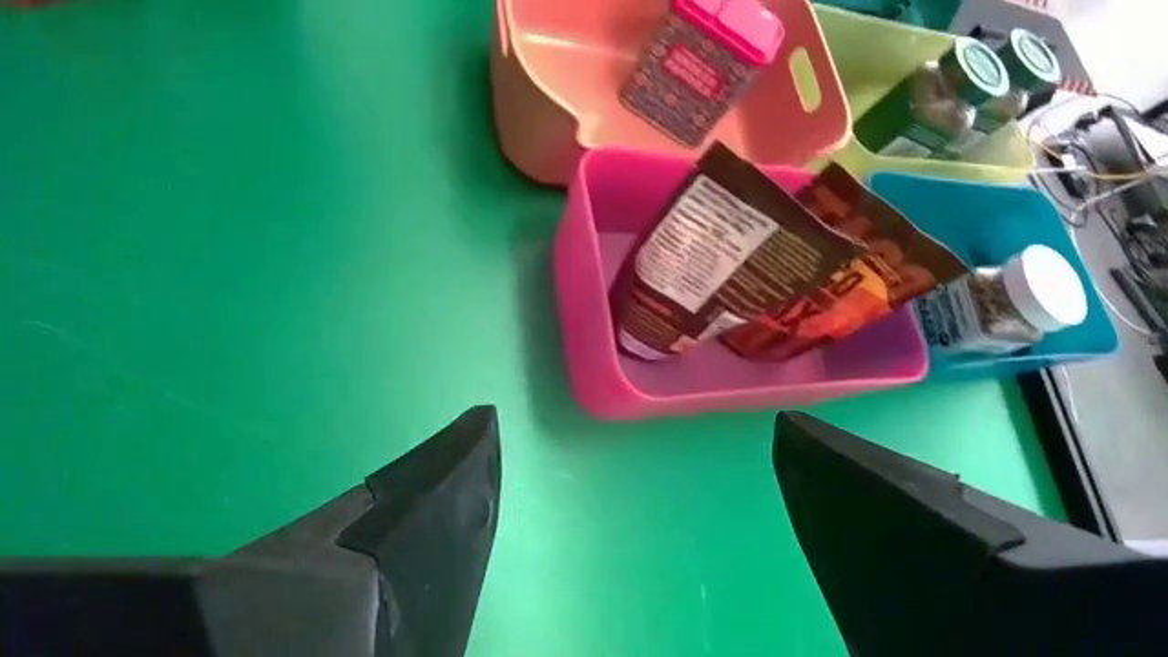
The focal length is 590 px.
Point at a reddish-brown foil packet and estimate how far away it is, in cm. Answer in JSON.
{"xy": [740, 252], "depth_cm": 26.2}
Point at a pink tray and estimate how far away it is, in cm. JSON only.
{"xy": [626, 389], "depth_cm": 24.3}
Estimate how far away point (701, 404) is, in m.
0.276
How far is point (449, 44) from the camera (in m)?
0.359
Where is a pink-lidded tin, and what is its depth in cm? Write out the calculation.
Location: (716, 42)
Edge pixels: (656, 34), (745, 88)
Size in pixels = √((745 - 656)² + (88 - 34)²) = 104 px
True size ≈ 6.0 cm
Distance from the camera = focal length × true size / size in pixels = 590 × 6.0 / 104 = 34.0 cm
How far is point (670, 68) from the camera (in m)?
0.352
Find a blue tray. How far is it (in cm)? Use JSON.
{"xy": [988, 219], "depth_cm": 44.1}
